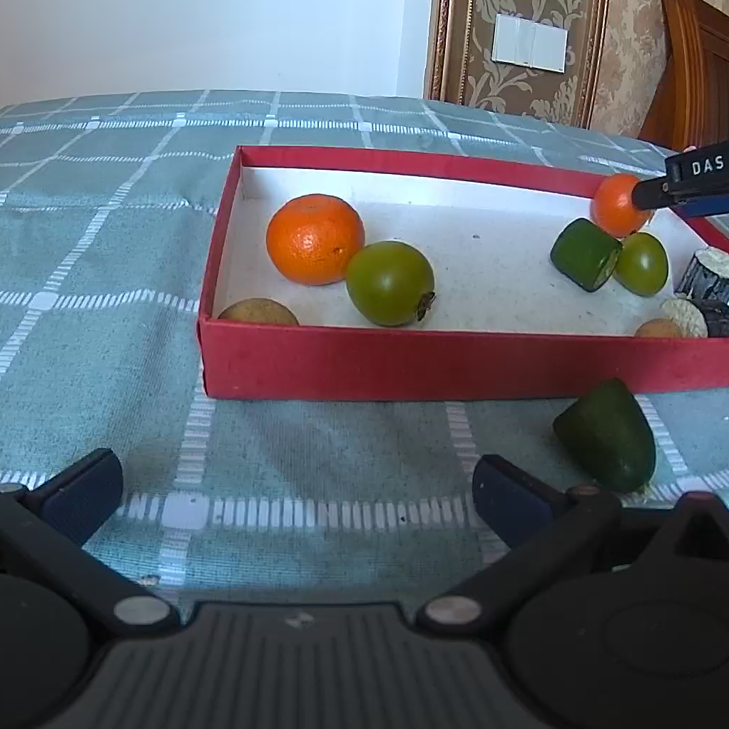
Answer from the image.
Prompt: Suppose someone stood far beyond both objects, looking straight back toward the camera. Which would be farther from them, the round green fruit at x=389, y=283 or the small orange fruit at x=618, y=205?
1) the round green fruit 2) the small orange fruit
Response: 1) the round green fruit

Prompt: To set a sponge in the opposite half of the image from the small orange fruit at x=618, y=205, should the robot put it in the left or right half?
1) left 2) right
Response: 1) left

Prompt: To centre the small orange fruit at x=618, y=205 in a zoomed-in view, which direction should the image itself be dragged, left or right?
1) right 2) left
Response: 2) left

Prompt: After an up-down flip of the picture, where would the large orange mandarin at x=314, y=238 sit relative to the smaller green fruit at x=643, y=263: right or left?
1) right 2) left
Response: 2) left

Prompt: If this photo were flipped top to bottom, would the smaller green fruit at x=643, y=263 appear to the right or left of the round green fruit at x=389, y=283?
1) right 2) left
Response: 1) right

